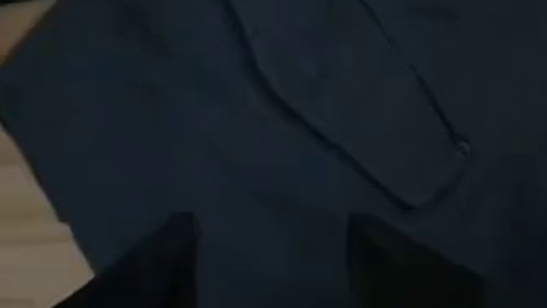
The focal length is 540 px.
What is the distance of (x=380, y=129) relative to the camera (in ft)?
0.807

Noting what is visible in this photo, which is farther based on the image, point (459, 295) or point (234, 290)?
point (234, 290)

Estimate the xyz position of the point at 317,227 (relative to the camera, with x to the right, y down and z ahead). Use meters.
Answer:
(0.019, 0.033, 0.248)

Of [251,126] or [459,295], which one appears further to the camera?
[251,126]

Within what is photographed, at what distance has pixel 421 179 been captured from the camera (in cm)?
24.2

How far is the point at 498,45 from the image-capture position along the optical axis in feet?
0.828

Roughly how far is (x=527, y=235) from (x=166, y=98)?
0.573 feet

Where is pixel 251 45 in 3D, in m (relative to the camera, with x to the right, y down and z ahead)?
(-0.011, -0.050, 0.249)

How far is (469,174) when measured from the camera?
242mm

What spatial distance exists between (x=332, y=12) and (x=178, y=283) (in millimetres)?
198

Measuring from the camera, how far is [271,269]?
0.818 ft

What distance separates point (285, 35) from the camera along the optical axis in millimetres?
250

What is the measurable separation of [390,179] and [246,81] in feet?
0.260

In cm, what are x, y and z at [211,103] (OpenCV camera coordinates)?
(-3.1, -2.5, 26.2)

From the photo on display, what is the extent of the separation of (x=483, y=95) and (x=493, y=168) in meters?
0.033

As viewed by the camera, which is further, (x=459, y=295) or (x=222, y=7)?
(x=222, y=7)

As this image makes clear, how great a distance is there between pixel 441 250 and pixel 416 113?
61 mm

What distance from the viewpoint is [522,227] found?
0.236 meters

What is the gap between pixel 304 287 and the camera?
24.6 cm

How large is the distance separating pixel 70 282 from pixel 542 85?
0.284 meters

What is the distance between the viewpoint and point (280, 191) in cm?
25.3
